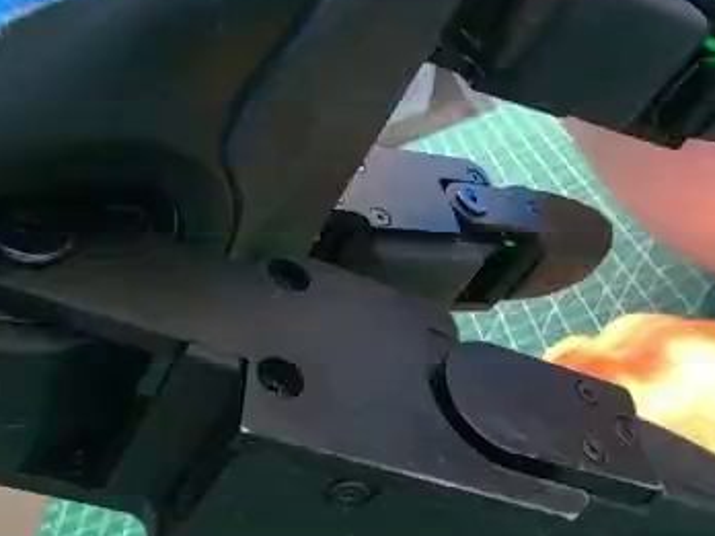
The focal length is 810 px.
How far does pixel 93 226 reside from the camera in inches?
2.56

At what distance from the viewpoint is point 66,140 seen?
0.194 ft

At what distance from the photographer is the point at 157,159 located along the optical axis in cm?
6.4

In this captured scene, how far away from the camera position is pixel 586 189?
0.352 meters

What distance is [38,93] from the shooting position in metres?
0.056

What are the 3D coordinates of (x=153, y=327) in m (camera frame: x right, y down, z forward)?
(-0.015, 0.004, 0.061)

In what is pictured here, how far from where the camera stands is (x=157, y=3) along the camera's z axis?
5.6cm

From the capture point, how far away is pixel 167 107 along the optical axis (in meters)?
0.062

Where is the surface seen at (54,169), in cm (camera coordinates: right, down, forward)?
(-2.1, -0.7, 6.0)

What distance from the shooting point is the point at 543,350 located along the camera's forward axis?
27.0cm

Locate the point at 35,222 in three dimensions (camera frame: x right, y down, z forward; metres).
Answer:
(-0.023, -0.003, 0.062)

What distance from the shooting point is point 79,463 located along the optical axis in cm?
6.9
